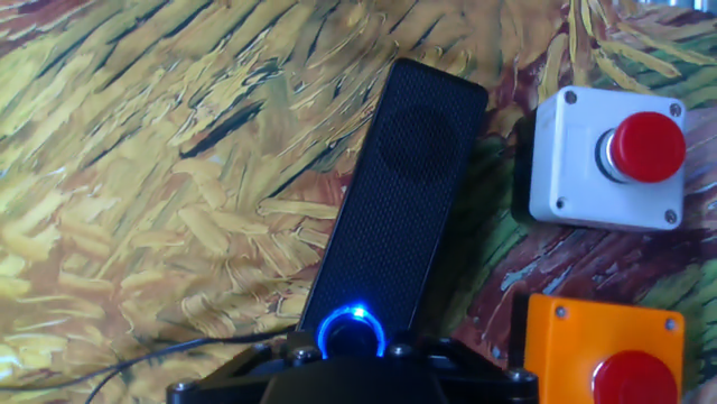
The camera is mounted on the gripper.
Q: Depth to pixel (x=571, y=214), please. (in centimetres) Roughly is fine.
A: Estimated at 27 centimetres.
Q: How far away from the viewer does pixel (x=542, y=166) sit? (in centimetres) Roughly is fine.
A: About 28 centimetres from the camera.
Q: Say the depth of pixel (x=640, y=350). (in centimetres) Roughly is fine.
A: Approximately 25 centimetres.
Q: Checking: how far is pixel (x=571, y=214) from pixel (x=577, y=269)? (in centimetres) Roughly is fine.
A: Roughly 8 centimetres in a straight line.
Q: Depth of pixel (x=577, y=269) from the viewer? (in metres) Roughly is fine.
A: That's 0.33 metres.
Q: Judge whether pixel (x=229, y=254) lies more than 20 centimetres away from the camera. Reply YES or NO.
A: YES.
